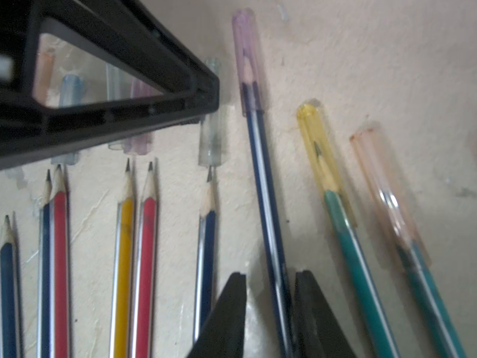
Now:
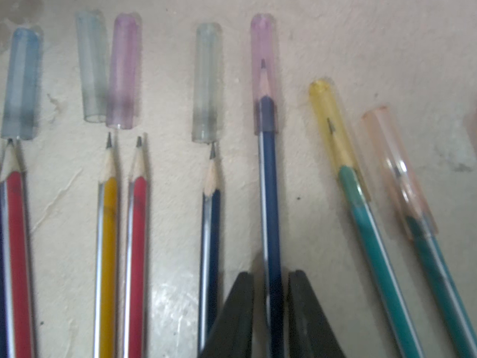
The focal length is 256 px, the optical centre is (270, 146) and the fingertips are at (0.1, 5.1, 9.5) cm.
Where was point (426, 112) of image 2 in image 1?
[422, 132]
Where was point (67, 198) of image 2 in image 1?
[97, 214]
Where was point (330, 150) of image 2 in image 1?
[317, 174]
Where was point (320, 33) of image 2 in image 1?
[310, 57]
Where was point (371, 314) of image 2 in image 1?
[362, 348]
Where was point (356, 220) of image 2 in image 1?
[341, 246]
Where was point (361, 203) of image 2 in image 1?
[346, 229]
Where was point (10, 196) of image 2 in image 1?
[56, 212]
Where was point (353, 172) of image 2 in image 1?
[337, 196]
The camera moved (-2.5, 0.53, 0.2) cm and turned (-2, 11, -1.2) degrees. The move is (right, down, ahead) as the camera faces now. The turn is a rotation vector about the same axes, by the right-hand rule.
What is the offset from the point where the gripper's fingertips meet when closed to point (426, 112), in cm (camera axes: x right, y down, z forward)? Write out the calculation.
Match in image 1: (422, 132)
Lens distortion: small
With the camera's turn undone = (422, 132) rotated by (2, -11, 1.2) degrees = (362, 127)
Disparity in x = 362 − 426 = -64 px
Pixels from centre = 362 − 270 = 92 px
Depth = (focal length × move right − pixels from centre × move ahead) ÷ disparity = (256 × (-2.5) − 92 × 0.2) ÷ (-64) = (-640 − 18.4) ÷ (-64) = -658.4 ÷ (-64) = 10.3 cm
Right of the camera = (x − centre x) × depth ÷ focal length = (426 − 270) × 10.3 ÷ 256 = 6.3 cm
Down from the camera = (y − centre y) × depth ÷ focal length = (112 − 146) × 10.3 ÷ 256 = -1.4 cm
From the fingertips = (right, down, depth) − fingertips = (6.3, -1.4, 10.3) − (0.1, 5.1, 9.5) = (6.2, -6.5, 0.8) cm
Between the fingers? no
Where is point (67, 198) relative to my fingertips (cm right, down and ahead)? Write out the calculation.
Match in image 1: (97, 214)
Lens distortion: small
With the camera's turn undone = (97, 214) rotated by (2, -11, 1.2) degrees = (14, 211)
Disparity in x = 14 − 67 = -53 px
Pixels from centre = 14 − 270 = -256 px
Depth = (focal length × move right − pixels from centre × move ahead) ÷ disparity = (256 × (-2.5) − (-256) × 0.2) ÷ (-53) = (-640 − (-51.2)) ÷ (-53) = -588.8 ÷ (-53) = 11.1 cm
Right of the camera ≈ -8.9 cm
Down from the camera ≈ 2.1 cm
From the fingertips = (right, down, depth) − fingertips = (-8.9, 2.1, 11.1) − (0.1, 5.1, 9.5) = (-9.0, -3.0, 1.6) cm
Between the fingers? no
